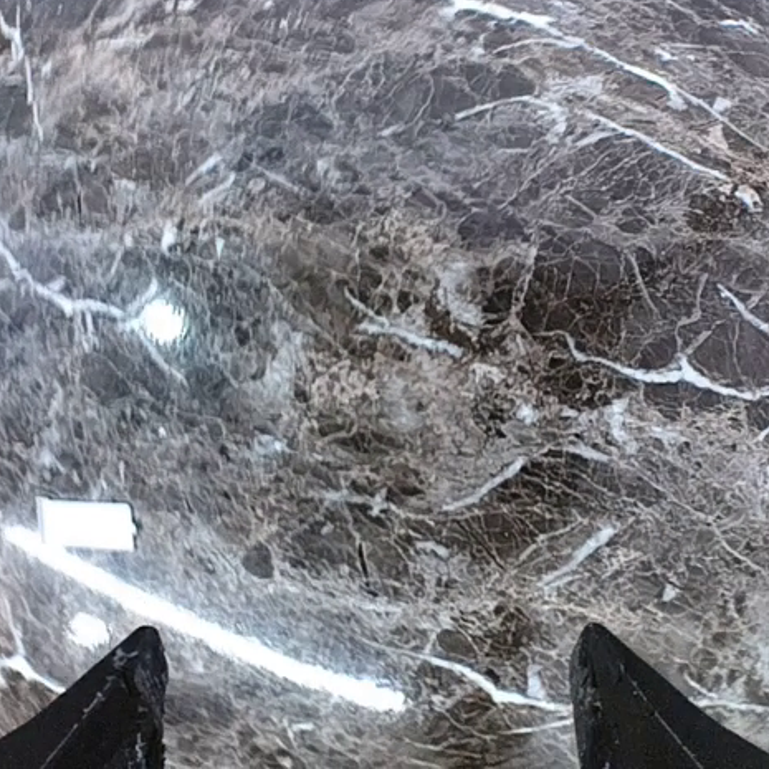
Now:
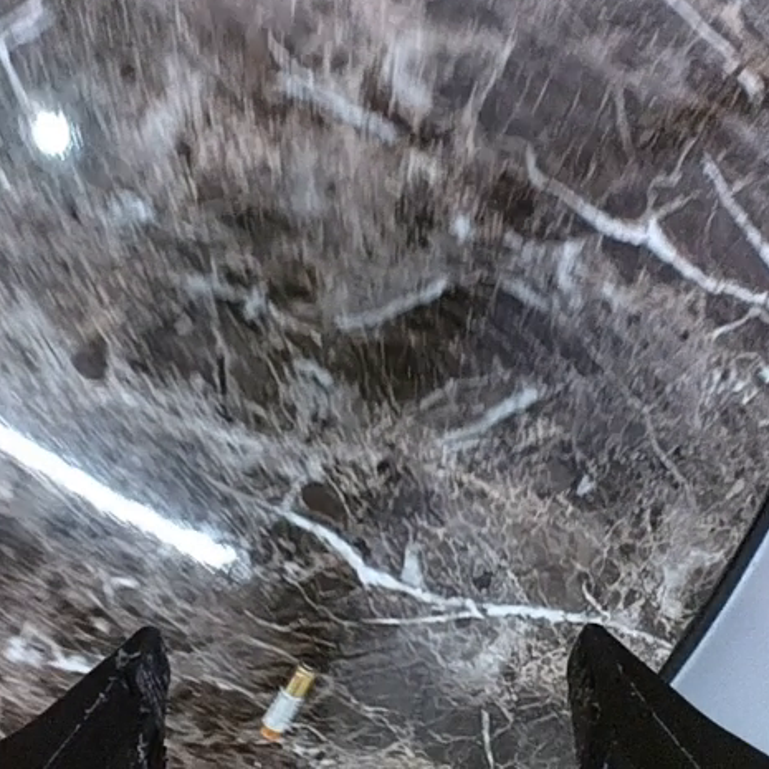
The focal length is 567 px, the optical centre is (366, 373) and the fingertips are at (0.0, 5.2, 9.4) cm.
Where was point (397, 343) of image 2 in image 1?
[493, 514]
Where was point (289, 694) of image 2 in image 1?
out of view
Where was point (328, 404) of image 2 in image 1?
[447, 570]
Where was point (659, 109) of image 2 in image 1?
[669, 259]
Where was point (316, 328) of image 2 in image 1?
[428, 515]
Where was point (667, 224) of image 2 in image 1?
[697, 359]
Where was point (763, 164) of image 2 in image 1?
out of view
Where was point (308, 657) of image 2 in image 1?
[460, 767]
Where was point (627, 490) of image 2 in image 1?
[708, 588]
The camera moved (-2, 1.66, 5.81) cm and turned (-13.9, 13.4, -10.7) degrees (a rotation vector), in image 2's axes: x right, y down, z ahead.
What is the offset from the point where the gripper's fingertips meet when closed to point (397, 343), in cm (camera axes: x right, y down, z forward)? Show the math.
Same point in image 1: (493, 514)
Lens distortion: too large to triangulate
Estimated depth ≈ 19.8 cm
Right of the camera = (x - centre x) · depth / focal length = (397 - 366) · 19.8 / 567 = 1.1 cm
Down from the camera = (y - centre y) · depth / focal length = (343 - 373) · 19.8 / 567 = -1.0 cm
From the fingertips = (right, down, depth) - fingertips = (1.1, -1.0, 19.8) - (0.0, 5.2, 9.4) = (1.1, -6.2, 10.4) cm
Would the fingertips close on that exact spot? no
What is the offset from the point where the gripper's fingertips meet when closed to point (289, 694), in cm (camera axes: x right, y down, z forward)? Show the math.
Same point in image 1: out of view, so can't triangulate
Estimated depth ≈ 21.2 cm
Right of the camera ≈ -3.3 cm
Down from the camera ≈ 13.5 cm
From the fingertips = (right, down, depth) - fingertips = (-3.3, 13.5, 21.2) - (0.0, 5.2, 9.4) = (-3.3, 8.3, 11.8) cm
Would the fingertips close on that exact spot? no
